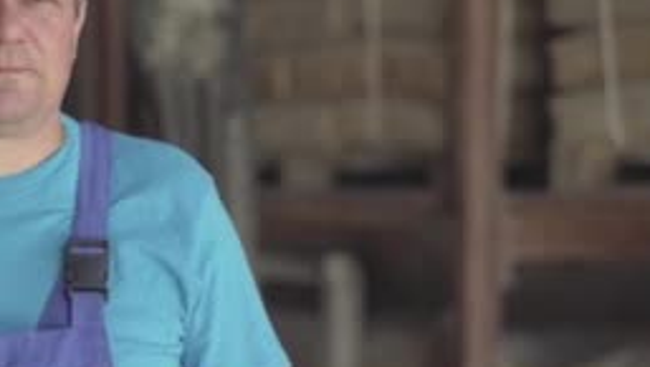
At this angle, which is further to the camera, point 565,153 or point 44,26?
point 565,153

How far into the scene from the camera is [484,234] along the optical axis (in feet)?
16.8

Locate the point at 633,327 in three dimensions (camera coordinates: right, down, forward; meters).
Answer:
(1.12, 0.53, 6.15)

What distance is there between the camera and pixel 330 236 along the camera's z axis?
7.15 metres

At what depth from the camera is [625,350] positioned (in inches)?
203

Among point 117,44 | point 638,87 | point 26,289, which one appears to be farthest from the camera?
point 117,44

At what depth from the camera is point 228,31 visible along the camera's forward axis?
5.06 m

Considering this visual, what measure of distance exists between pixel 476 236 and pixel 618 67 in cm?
66

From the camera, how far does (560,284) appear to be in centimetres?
655

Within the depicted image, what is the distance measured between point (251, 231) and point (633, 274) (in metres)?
1.88

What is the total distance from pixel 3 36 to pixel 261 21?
342 centimetres

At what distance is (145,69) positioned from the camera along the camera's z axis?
4931mm

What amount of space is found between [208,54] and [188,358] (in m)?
2.79

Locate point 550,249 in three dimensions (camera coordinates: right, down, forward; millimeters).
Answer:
(696, 206, 5233)

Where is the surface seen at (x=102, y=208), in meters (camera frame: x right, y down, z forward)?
(-0.30, 0.03, 2.25)

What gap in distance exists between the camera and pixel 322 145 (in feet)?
18.0

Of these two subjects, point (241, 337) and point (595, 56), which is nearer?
point (241, 337)

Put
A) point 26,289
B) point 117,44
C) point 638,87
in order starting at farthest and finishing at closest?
point 117,44
point 638,87
point 26,289

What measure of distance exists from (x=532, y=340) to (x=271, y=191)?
3.30ft

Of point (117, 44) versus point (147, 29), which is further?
point (117, 44)

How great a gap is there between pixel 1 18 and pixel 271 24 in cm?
337

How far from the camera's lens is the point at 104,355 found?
2180mm

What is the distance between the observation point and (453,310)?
5206 mm
